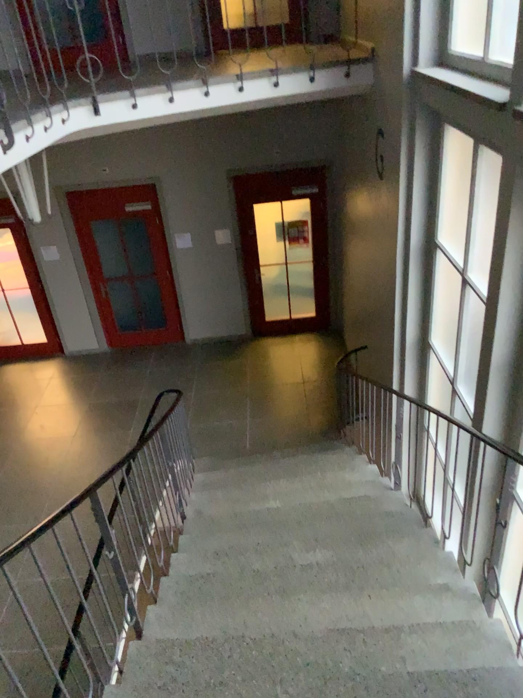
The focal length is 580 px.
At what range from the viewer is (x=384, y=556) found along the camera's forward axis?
3.25 metres

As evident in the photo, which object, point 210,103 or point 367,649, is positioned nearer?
point 367,649

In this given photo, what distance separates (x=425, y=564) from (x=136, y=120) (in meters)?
3.69

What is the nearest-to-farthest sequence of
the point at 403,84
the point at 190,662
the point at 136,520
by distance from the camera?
the point at 190,662
the point at 136,520
the point at 403,84

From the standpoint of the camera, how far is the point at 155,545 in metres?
3.04

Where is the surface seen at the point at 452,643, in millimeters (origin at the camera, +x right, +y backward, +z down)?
(791, -2377, 1244)

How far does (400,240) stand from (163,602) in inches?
120

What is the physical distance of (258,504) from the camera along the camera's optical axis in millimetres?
4312

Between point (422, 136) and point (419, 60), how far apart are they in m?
0.50

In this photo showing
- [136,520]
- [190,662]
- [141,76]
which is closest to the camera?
[190,662]

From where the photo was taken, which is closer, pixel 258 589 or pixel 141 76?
pixel 258 589

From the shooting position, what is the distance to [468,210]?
3.48m

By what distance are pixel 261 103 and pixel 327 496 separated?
3.14 metres

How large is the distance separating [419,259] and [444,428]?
5.03 feet

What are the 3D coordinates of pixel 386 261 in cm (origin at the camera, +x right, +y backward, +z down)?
(105, -478, -66)

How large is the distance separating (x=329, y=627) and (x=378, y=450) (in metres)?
2.37

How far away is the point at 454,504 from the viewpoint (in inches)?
126

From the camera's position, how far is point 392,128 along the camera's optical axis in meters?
4.18

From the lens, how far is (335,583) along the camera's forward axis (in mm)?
2971

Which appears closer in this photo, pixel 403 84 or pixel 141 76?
pixel 403 84

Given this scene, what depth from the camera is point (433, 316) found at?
4391mm

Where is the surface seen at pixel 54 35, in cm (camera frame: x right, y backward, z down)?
(-136, -381, -202)

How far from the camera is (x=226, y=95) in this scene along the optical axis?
457 centimetres
